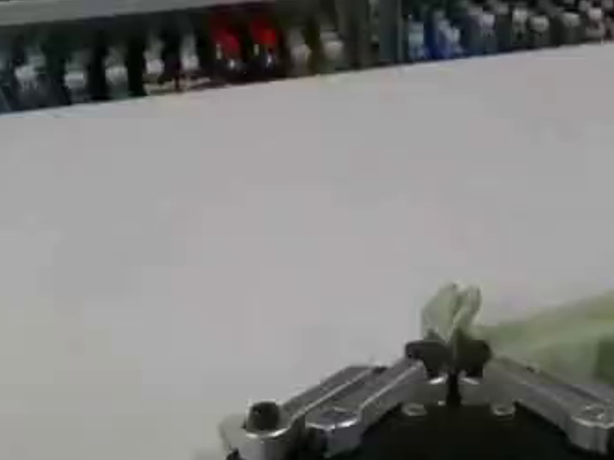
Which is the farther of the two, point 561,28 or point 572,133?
point 561,28

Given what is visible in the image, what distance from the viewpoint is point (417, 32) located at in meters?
1.31

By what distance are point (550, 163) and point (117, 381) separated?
11.67 inches

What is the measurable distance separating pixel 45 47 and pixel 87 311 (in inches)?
46.36

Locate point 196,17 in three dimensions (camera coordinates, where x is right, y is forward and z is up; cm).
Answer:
(-23.4, 136.8, 46.5)

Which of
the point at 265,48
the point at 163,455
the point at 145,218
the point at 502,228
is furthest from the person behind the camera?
the point at 265,48

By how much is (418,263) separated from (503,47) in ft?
3.81

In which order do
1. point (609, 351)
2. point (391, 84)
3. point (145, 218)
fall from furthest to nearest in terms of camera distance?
1. point (391, 84)
2. point (145, 218)
3. point (609, 351)

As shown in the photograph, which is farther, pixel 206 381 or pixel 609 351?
pixel 206 381

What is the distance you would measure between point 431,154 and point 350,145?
6.1 centimetres

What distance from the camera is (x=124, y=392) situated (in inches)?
11.15

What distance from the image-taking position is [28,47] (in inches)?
52.38

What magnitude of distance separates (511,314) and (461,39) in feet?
3.88

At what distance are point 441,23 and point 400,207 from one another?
1.10 m

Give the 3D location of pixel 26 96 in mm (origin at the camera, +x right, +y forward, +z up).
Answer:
(-511, 1222, 250)

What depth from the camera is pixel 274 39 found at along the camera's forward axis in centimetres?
127.6

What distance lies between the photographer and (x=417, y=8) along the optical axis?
142.4 centimetres

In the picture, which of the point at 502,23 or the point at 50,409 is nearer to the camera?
the point at 50,409

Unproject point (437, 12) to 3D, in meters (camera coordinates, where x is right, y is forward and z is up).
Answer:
(0.308, 1.391, 0.516)

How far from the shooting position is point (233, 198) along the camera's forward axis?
404 millimetres

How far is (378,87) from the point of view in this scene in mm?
529

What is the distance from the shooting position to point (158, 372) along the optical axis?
0.953 feet

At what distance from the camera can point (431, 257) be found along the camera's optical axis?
0.33m
